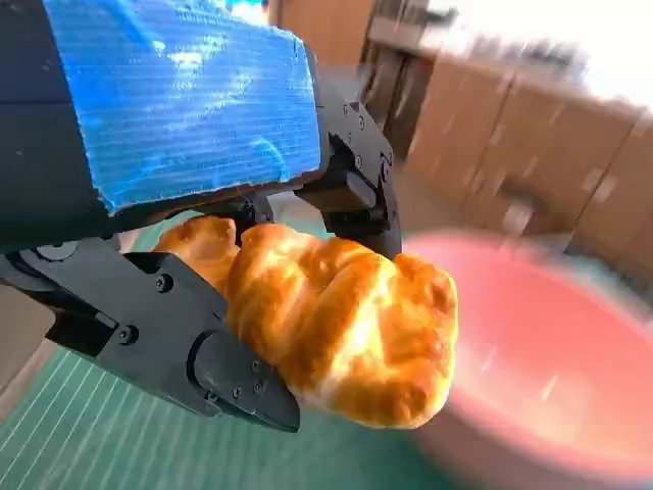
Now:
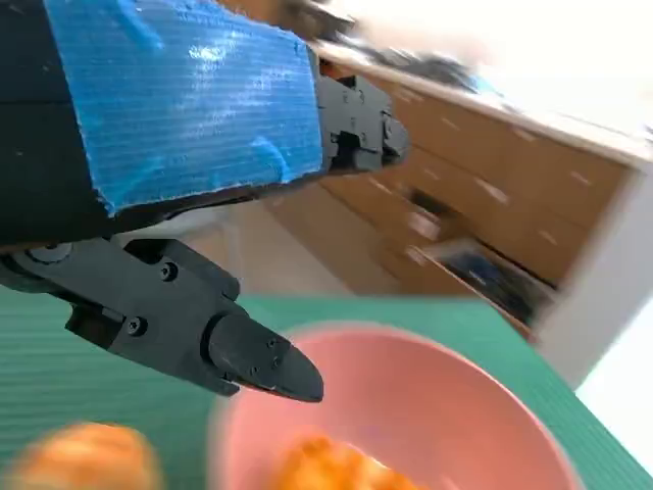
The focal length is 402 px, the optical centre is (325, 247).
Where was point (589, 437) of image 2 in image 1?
out of view
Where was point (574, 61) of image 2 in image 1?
out of view
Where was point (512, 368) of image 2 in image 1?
hidden
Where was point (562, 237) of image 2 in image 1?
out of view
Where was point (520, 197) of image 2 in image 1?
[625, 196]
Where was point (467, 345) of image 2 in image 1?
hidden
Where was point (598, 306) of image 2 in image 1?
out of view
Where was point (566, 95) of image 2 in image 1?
out of view
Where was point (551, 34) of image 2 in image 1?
out of view
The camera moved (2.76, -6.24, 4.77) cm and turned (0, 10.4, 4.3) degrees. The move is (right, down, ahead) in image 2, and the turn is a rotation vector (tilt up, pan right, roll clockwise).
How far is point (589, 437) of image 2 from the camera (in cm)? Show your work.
Same point in image 1: out of view, so can't triangulate
Estimated depth ~ 38.6 cm
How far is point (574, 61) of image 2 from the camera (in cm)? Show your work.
Same point in image 1: out of view, so can't triangulate
Estimated depth ~ 173.0 cm
